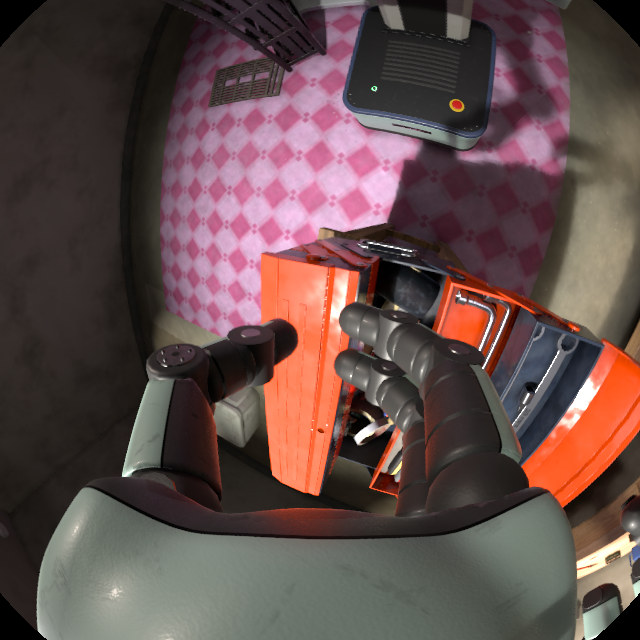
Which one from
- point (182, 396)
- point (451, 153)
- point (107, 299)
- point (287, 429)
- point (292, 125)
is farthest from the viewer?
point (107, 299)

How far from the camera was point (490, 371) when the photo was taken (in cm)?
27.1

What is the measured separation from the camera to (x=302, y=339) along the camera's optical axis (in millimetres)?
246

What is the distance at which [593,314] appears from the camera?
0.697 metres

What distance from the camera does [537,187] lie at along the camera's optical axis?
0.655 meters

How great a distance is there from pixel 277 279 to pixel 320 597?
0.231 meters

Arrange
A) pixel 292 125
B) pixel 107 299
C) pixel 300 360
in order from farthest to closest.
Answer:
pixel 107 299
pixel 292 125
pixel 300 360

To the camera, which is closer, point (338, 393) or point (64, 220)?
point (338, 393)

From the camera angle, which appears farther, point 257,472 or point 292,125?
point 257,472

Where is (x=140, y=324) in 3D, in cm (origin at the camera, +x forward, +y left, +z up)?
(219.9, 188.3, -4.7)

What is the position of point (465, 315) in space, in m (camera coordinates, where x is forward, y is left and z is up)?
(0.268, -0.173, 0.005)

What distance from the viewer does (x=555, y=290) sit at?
0.770 meters

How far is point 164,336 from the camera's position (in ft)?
6.730

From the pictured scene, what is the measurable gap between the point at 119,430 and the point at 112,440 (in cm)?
16.0

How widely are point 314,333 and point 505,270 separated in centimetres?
102.0

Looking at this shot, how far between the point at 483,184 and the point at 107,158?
247.8cm

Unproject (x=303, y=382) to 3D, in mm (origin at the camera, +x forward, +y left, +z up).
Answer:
(271, 18, -68)

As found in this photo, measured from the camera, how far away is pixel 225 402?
5.166ft

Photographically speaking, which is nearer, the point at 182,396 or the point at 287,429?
the point at 182,396

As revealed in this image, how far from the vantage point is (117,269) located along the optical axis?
175.0cm

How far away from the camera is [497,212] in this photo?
2.558 ft

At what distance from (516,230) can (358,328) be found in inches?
42.20

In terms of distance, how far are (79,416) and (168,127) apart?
271.7 centimetres
